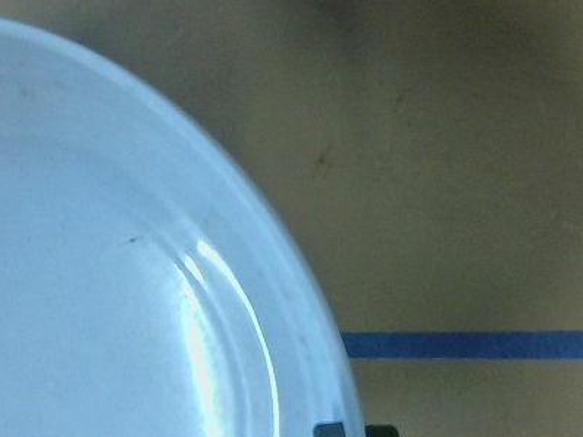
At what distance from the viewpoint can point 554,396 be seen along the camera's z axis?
22.4 cm

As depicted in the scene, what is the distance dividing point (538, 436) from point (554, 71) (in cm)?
12.1

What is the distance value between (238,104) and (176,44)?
2.9 centimetres

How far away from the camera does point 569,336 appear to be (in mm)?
218

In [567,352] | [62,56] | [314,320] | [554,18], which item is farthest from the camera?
[567,352]

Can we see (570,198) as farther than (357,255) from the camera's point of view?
No

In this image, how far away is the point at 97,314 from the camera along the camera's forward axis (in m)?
0.199

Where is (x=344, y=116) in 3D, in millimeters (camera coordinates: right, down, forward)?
(17, -33, 221)

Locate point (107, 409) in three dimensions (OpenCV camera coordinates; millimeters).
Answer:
(-54, 56, 201)

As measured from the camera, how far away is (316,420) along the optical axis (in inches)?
6.73

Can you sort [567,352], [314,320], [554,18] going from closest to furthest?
[314,320], [554,18], [567,352]

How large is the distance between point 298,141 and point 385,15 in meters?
0.048

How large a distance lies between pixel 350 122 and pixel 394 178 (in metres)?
0.023

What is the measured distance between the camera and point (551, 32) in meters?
0.198

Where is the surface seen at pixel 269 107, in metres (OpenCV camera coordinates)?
(-0.007, -0.037, 0.226)

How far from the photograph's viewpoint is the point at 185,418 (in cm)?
19.6

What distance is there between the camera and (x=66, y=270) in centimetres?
20.0

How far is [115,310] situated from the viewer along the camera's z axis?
0.198m

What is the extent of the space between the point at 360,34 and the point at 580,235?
9.3 cm

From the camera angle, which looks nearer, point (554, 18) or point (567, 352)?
point (554, 18)

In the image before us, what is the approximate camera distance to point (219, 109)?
23.1 centimetres

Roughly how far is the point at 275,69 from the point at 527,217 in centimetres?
9.3
